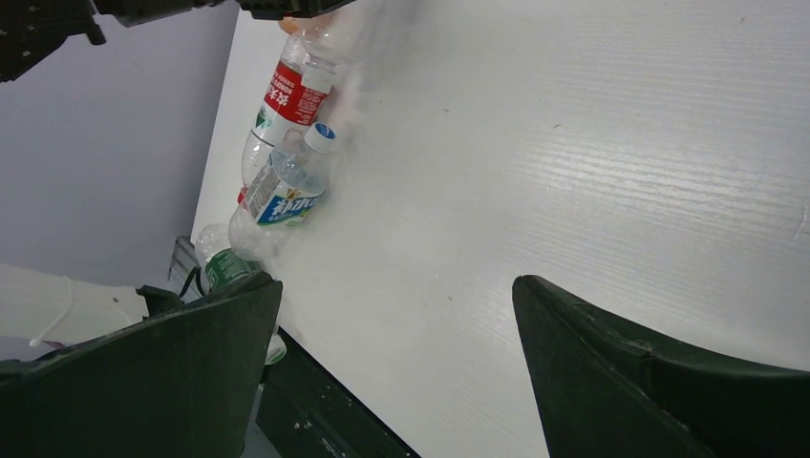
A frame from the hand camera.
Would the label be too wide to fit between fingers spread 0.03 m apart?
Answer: Yep
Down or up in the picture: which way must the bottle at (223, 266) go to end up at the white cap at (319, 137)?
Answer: Up
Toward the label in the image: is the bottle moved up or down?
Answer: Up
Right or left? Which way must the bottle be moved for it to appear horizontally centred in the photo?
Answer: Right
